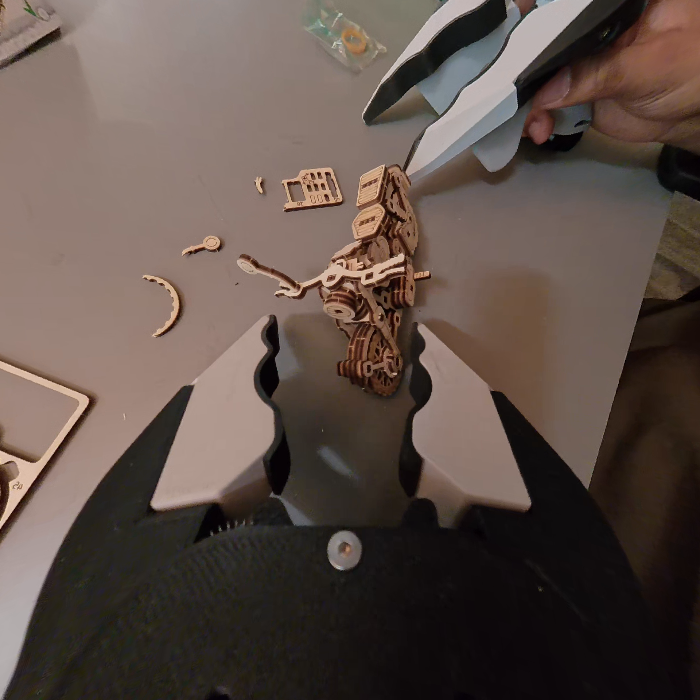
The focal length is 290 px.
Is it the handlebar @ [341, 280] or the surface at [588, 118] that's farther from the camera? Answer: The surface at [588, 118]
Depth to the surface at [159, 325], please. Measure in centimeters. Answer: 15.1 cm
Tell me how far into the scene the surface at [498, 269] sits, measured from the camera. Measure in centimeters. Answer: 19.4 cm
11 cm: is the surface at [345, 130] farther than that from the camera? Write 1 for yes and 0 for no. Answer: 1
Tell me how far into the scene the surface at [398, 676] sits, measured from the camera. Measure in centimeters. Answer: 3.8 cm
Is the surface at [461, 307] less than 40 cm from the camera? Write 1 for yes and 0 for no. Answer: 1
